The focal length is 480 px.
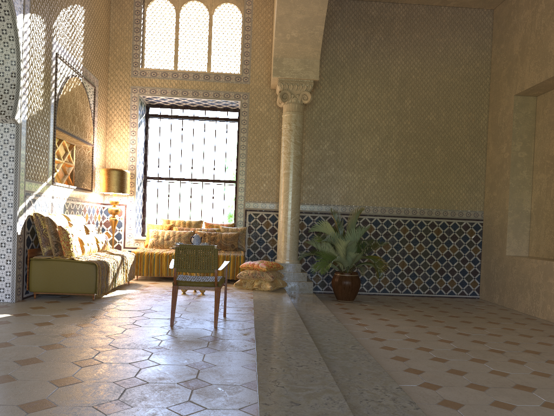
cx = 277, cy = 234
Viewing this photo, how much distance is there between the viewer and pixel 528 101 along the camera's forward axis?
41.2 feet

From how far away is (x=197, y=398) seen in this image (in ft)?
13.8

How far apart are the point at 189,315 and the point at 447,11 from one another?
11.6 meters

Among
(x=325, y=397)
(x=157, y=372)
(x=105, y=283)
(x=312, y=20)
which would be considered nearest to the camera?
(x=325, y=397)

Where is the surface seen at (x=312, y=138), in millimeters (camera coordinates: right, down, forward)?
(1021, -2731, 13589)

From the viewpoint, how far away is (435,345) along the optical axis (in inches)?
316

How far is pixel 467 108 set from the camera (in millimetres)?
13821

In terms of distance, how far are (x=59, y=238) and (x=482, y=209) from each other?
36.8 feet

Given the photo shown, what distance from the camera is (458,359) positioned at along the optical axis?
23.7ft

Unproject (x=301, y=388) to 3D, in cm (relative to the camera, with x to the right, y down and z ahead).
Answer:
(23, 147, 457)

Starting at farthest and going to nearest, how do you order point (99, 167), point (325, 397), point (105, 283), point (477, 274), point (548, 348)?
1. point (477, 274)
2. point (99, 167)
3. point (105, 283)
4. point (548, 348)
5. point (325, 397)

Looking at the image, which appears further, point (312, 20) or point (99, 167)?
point (99, 167)

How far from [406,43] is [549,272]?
737cm

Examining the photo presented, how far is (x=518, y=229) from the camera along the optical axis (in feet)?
41.4

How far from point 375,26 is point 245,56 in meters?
3.79

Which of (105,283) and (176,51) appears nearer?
(105,283)

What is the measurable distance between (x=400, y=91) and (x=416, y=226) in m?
3.88

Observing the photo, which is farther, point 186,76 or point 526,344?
point 186,76

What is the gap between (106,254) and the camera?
33.8 ft

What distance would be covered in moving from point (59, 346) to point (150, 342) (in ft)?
3.43

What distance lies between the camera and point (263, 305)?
9.12 meters

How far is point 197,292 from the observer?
10.4 meters

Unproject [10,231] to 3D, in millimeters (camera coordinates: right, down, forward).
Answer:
(-4633, -56, 8312)
